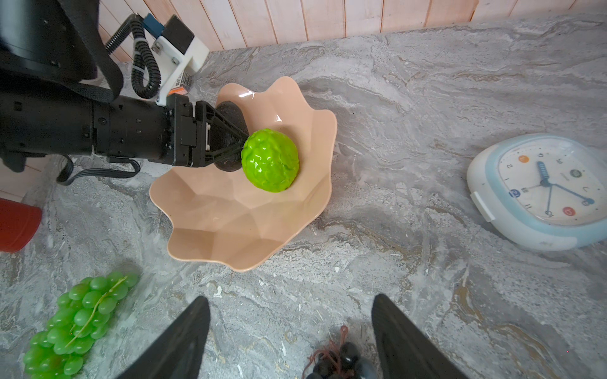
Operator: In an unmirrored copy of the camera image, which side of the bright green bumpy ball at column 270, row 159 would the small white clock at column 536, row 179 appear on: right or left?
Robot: right
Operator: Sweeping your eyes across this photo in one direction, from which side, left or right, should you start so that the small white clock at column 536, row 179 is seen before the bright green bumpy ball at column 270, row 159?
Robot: right
